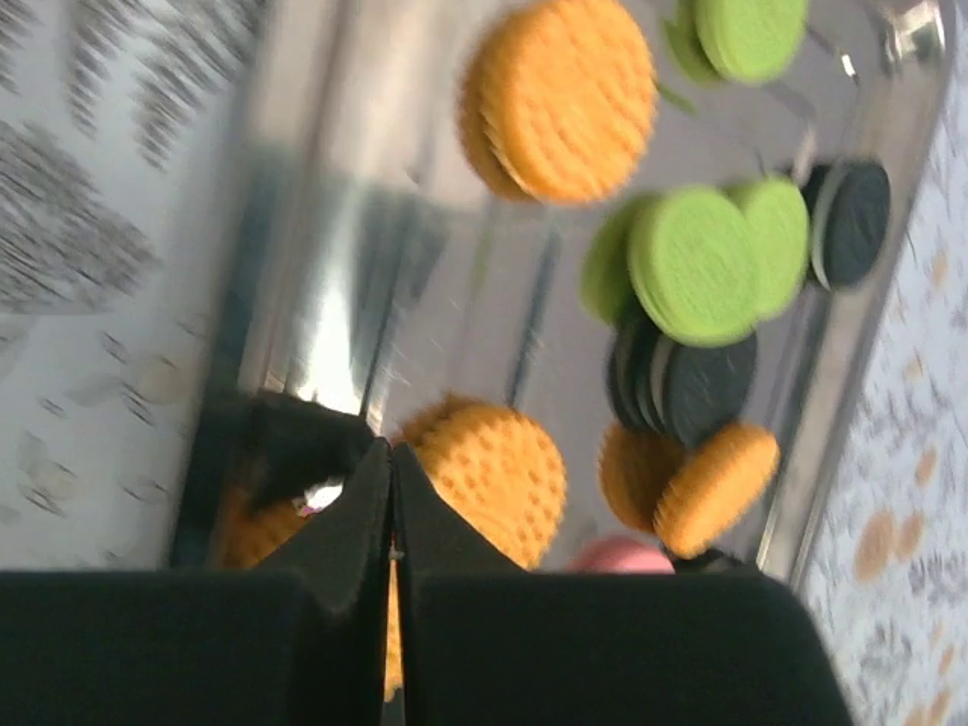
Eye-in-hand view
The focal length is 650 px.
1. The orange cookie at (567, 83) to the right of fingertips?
yes
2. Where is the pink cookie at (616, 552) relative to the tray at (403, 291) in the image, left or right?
right
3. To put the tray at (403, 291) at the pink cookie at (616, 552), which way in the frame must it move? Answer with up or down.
down
